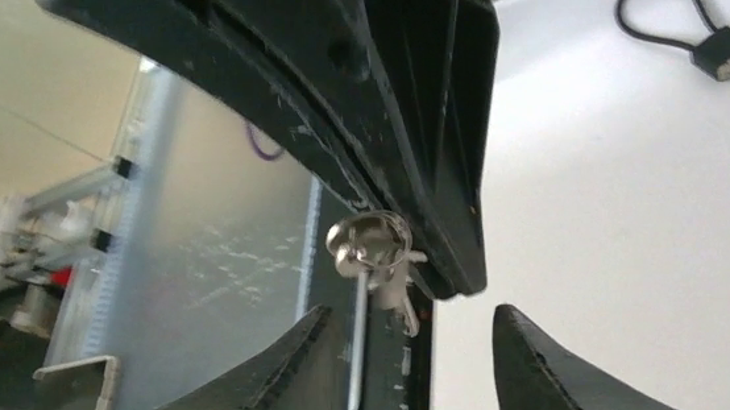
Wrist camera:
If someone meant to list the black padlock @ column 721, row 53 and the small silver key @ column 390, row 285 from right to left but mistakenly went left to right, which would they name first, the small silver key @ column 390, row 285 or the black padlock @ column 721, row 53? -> the small silver key
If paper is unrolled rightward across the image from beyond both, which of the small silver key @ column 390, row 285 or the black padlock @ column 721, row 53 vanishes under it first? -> the small silver key
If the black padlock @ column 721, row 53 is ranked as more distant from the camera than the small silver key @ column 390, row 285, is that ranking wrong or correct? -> correct
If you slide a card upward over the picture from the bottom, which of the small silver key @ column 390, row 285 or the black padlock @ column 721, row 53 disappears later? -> the black padlock
